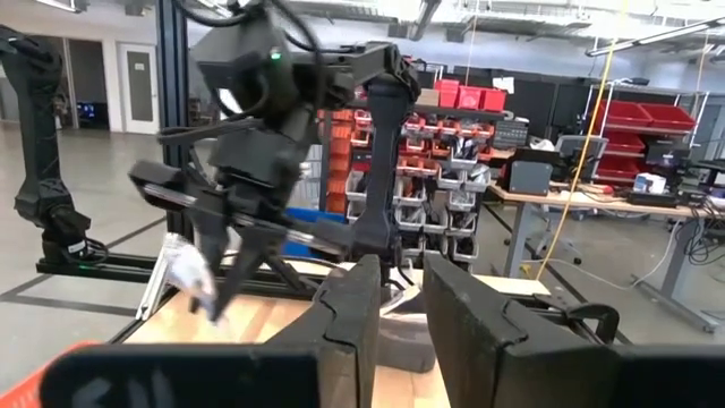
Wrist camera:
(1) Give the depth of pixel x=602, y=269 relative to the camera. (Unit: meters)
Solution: 3.146
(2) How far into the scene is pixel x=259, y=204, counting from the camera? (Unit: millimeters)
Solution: 295
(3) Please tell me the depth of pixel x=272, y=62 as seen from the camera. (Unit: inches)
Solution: 10.9
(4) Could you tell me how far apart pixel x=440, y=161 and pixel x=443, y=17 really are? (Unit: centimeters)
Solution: 338.2
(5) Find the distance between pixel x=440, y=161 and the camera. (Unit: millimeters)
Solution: 2251
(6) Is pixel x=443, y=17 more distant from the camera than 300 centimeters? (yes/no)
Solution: Yes.
